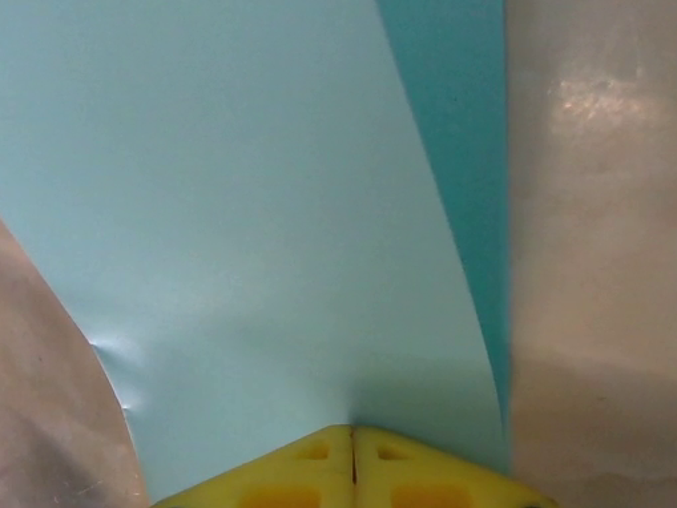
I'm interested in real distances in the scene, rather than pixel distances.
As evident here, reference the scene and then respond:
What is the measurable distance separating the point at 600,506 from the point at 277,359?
0.057m

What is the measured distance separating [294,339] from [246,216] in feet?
0.077

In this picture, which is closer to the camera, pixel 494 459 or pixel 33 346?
pixel 494 459

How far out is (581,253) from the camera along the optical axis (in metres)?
0.063

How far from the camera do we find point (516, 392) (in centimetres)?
7.3

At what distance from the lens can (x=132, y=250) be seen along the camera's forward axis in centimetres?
11.3

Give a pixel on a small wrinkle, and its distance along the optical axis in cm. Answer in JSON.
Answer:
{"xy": [120, 359], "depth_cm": 13.2}

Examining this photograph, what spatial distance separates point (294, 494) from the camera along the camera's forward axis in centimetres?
7.1

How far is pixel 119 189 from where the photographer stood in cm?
11.0

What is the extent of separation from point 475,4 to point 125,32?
0.212ft

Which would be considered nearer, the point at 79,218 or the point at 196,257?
the point at 196,257

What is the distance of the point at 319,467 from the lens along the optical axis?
0.244ft

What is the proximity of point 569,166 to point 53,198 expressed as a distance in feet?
0.384

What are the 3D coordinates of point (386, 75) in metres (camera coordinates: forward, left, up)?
(0.070, -0.006, 0.024)

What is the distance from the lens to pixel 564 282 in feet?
0.213

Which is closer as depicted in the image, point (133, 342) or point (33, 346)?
point (133, 342)

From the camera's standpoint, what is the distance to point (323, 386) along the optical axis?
0.093m

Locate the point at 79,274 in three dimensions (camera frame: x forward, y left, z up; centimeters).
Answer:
(13.1, 6.5, -0.5)

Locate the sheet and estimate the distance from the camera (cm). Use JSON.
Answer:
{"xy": [216, 197], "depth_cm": 9.4}
